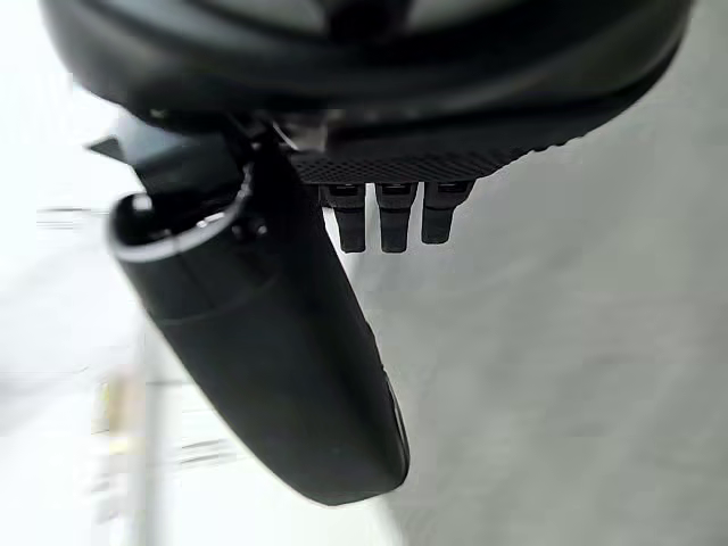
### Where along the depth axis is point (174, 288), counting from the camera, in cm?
That's 4.8 cm.

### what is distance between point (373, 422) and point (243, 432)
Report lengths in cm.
I'd say 2.5 cm.

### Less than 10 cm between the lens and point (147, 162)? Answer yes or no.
Yes

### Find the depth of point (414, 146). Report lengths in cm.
It's about 6.1 cm away.

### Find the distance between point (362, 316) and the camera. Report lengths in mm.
That's 71 mm.

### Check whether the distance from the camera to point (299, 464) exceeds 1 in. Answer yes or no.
Yes

